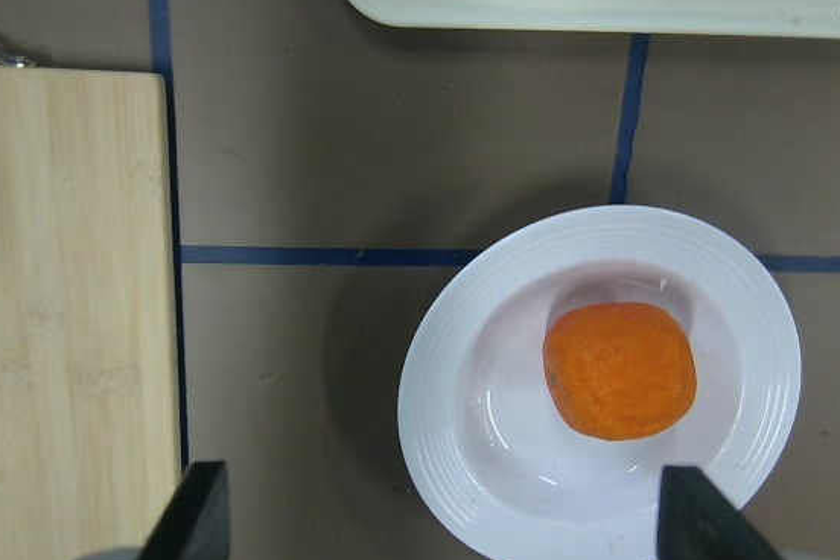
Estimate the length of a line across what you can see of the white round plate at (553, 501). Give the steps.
Actual size: about 22.1 cm
Opposite edges: (425, 499), (770, 276)
Apparent size = sqrt((770 - 425)^2 + (499 - 276)^2) = 411 px
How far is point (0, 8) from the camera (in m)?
0.34
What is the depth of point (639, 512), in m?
0.42
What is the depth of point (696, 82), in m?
0.37
